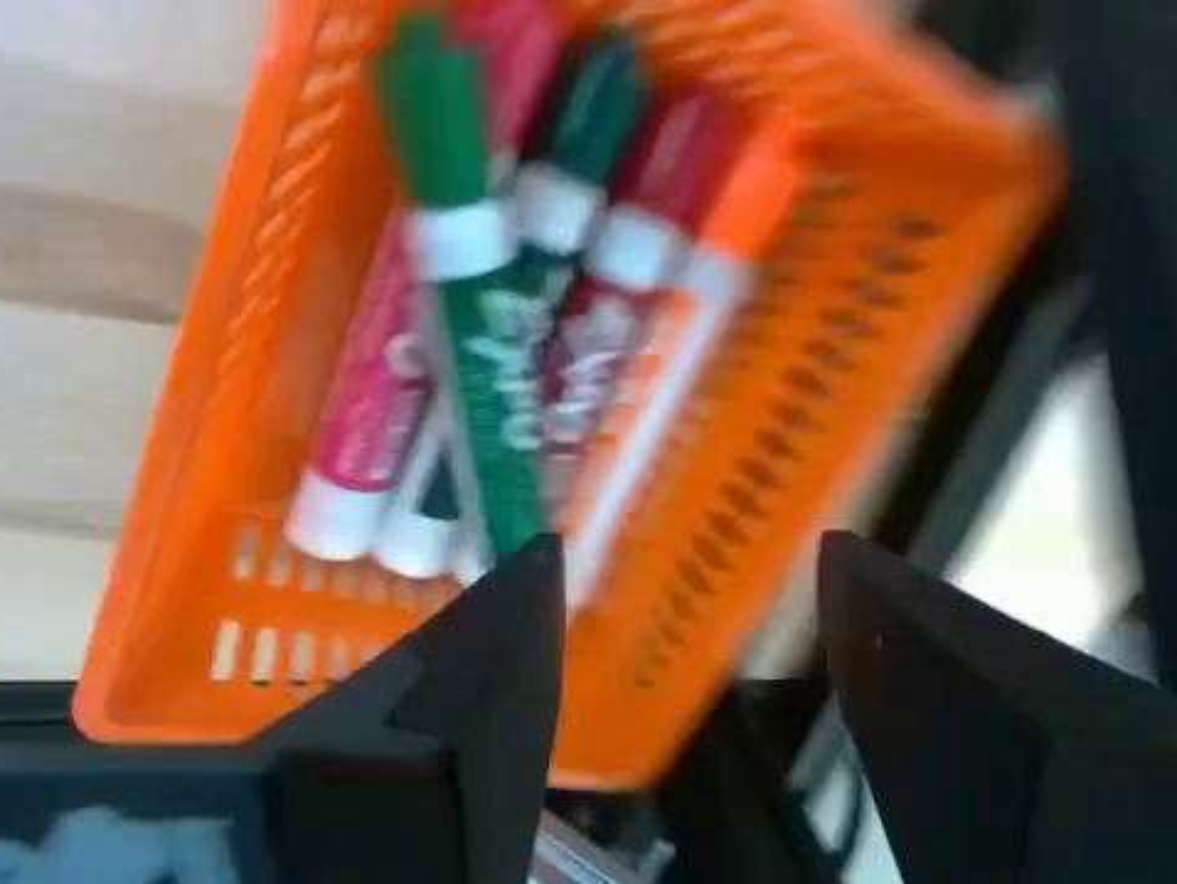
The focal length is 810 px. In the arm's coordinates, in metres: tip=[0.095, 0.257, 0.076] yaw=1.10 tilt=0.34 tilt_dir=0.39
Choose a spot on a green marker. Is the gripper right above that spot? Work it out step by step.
Green marker: at (446, 87)
Where the gripper would land: (600, 358)
Gap right in the image ≈ -0.025 m
Gap up in the image ≈ 0.053 m
Image right, in the arm's axes = (cos(yaw), sin(yaw)) = (cos(1.10), sin(1.10)) = (0.454, 0.891)
Image up, in the arm's axes = (-sin(yaw), cos(yaw)) = (-0.891, 0.454)
Move = gap right · image right + gap up · image up = -0.025 · (0.454, 0.891) + 0.053 · (-0.891, 0.454) = (-0.059, 0.002) m
Goal = tip + move = (0.095, 0.257) + (-0.059, 0.002) = (0.036, 0.259) m
Length of the move = √((-0.059)² + 0.002²) = 0.059 m
Lined up (within 0.02 m)? 0.059 ≥ 0.02, so no
